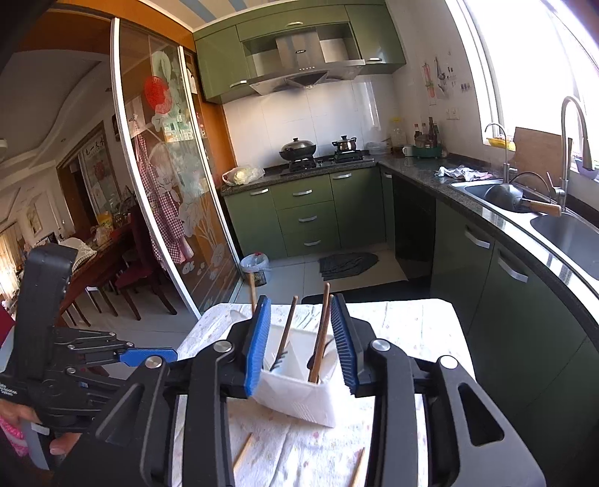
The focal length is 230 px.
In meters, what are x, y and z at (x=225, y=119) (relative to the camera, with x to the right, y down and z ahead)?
(-0.726, -1.282, 1.981)

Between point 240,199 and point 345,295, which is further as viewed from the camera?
point 240,199

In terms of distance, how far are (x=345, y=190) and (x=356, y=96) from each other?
41.15 inches

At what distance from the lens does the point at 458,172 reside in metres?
0.886

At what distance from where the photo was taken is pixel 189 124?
1.399 m

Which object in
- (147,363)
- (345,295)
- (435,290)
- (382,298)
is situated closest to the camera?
(147,363)

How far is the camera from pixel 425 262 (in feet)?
3.498

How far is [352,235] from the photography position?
1913 millimetres

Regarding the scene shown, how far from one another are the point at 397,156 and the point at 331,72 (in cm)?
89.9

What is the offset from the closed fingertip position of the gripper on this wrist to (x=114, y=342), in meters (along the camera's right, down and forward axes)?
(-0.170, 0.051, 0.019)

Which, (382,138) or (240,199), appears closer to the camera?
(240,199)

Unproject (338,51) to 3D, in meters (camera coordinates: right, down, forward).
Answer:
(0.394, -1.885, 1.590)

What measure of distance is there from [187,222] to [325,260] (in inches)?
47.56

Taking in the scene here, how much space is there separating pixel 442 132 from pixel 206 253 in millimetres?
1963

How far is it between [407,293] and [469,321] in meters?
0.777

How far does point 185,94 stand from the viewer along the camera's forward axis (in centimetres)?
130.9

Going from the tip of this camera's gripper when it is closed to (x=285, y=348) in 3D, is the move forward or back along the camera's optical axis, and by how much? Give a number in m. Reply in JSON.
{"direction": "forward", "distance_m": 0.103}

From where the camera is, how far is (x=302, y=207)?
1.810 metres

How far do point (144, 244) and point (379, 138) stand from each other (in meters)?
2.292

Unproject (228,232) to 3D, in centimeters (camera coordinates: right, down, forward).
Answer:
(-57.4, -12.3, 187.2)

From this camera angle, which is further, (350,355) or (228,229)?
(228,229)

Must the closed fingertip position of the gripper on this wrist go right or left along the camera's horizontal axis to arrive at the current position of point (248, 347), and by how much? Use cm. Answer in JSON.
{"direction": "left", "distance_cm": 1.9}

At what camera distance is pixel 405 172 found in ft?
3.733

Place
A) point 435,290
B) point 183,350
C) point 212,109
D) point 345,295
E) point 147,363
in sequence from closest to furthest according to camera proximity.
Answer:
point 147,363
point 183,350
point 435,290
point 345,295
point 212,109

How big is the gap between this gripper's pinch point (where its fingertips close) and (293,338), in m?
0.131

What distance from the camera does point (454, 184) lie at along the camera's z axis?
79.3cm

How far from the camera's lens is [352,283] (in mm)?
1669
